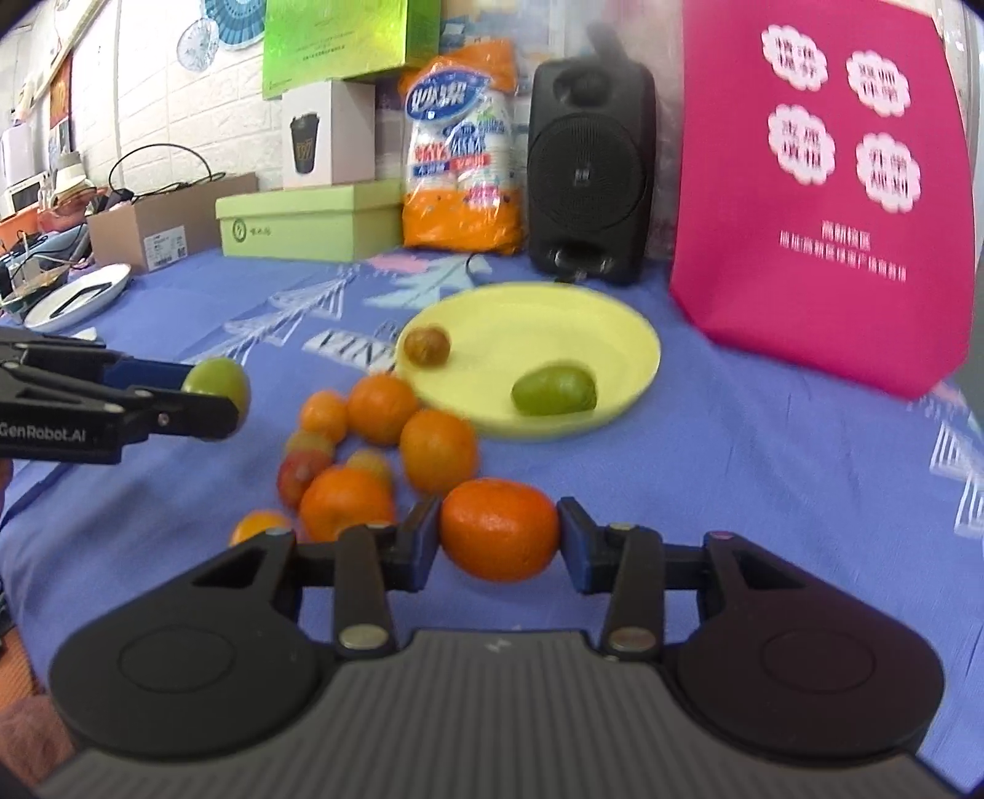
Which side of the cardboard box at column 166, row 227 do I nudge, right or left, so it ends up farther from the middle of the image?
right
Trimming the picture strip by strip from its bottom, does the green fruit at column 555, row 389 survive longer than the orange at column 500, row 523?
yes
